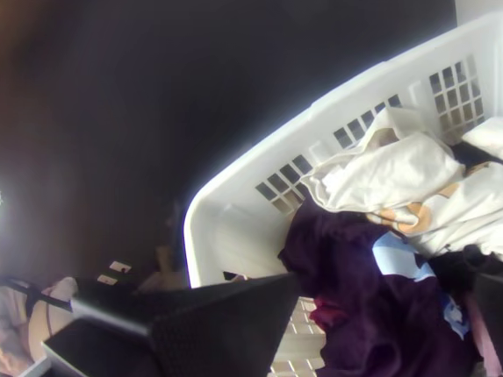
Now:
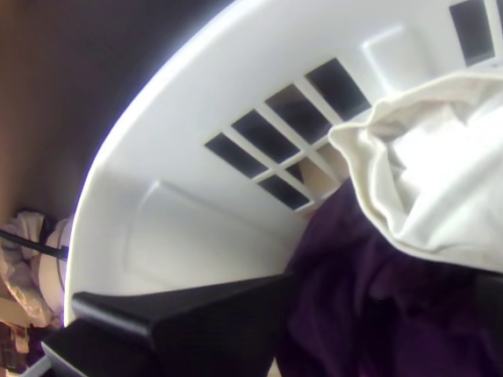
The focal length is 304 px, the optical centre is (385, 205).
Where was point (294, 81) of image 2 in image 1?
[288, 162]
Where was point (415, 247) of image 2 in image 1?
[332, 208]
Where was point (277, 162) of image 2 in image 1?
[281, 192]
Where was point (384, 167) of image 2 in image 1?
[319, 187]
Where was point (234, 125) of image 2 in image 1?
[268, 179]
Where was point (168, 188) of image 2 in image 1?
[234, 207]
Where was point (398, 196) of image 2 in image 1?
[325, 195]
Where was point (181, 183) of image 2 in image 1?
[240, 204]
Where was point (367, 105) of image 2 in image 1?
[312, 168]
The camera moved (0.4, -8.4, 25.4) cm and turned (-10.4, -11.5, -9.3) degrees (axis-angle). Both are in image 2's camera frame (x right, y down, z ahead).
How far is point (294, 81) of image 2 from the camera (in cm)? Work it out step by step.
In image 1: (288, 162)
Lens distortion: too large to triangulate
Depth by eye ≈ 11.1 cm
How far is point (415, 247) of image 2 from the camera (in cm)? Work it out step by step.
In image 1: (332, 208)
Lens distortion: small
Without the rotation = (332, 208) rotated by (10.4, 11.5, 9.3) degrees = (398, 149)
Disparity in y = 149 − 247 = -98 px
Pixels from centre = 149 − 205 = -56 px
Depth = (focal length × move down − pixels from centre × move ahead) / disparity = (304 × (-8.4) − (-56) × 25.4) / (-98) = (-2553.6 − (-1422.4)) / (-98) = -1131.2 / (-98) = 11.5 cm
